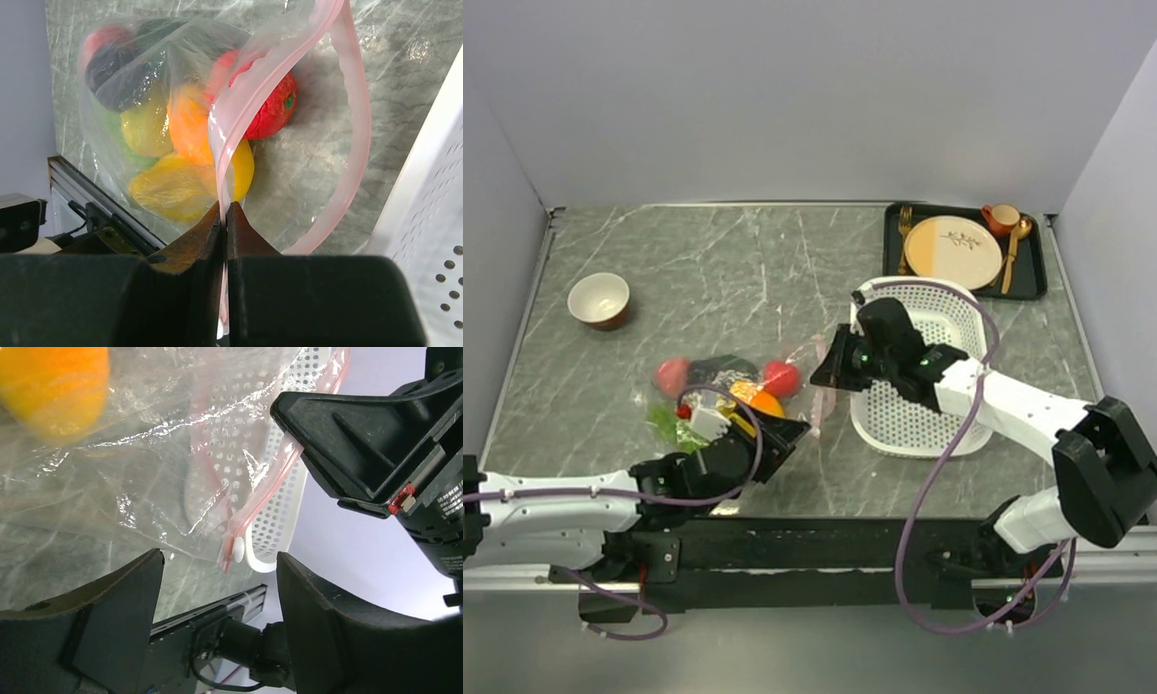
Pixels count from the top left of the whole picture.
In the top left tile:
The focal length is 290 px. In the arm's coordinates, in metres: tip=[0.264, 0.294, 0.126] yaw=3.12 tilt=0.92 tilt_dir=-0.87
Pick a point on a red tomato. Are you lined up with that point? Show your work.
Red tomato: at (272, 108)
Where the gripper would land, going straight down: (322, 170)
Gap right in the picture: about -0.018 m
Gap up in the picture: about 0.050 m
Picture right, in the arm's axes = (cos(yaw), sin(yaw)) = (cos(3.12), sin(3.12)) = (-1.000, 0.022)
Picture up, in the arm's axes = (-sin(yaw), cos(yaw)) = (-0.022, -1.000)
Move = gap right * picture right + gap up * picture up = -0.018 * (-1.000, 0.022) + 0.050 * (-0.022, -1.000) = (0.017, -0.050) m
New position = tip + move = (0.264, 0.294) + (0.017, -0.050) = (0.281, 0.244) m
Distance to move = sqrt(0.017^2 + (-0.050)^2) = 0.053 m
Lined up (within 0.02 m)? 0.053 >= 0.02, so no
